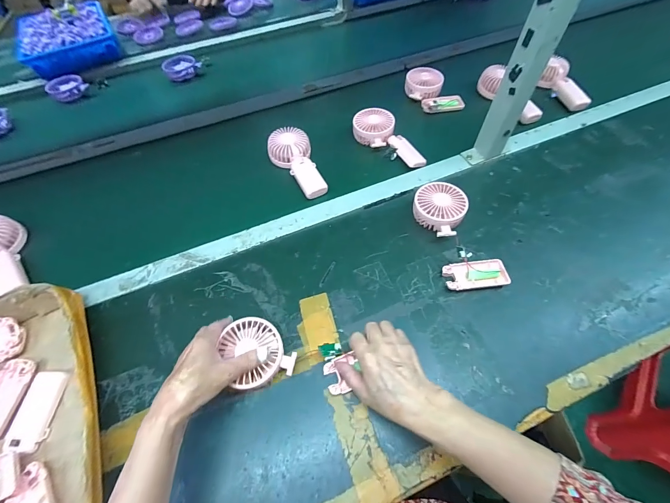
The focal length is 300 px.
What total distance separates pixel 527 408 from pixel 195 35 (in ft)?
4.445

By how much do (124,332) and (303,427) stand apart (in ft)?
1.004

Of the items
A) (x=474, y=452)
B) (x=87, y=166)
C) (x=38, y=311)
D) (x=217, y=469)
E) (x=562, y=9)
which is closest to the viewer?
(x=474, y=452)

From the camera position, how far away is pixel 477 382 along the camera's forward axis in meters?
0.396

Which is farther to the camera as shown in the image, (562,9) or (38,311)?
(38,311)

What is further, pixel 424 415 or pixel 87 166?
pixel 87 166

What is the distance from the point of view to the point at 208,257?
0.522 metres

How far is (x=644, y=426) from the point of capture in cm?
88.7

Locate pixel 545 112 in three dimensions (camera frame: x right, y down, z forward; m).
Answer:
(0.551, -0.364, 0.789)

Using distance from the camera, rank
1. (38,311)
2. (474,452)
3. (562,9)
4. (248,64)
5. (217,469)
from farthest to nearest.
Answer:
(248,64) → (38,311) → (562,9) → (217,469) → (474,452)

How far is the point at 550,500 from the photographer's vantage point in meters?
0.267

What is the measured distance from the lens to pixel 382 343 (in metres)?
0.360

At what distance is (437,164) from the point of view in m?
0.620

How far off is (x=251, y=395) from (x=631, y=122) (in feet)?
3.132

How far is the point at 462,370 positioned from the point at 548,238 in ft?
0.955

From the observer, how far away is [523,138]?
2.140ft

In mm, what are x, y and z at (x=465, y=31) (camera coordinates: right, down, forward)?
(538, -907, 1242)

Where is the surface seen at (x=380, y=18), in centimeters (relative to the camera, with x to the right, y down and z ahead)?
(17.4, -89.3, 115.7)

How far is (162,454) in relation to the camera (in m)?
0.284

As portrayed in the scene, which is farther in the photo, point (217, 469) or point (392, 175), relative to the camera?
point (392, 175)

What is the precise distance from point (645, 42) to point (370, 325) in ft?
4.792

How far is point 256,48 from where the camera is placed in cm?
103.6

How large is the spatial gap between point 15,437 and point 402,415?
474mm
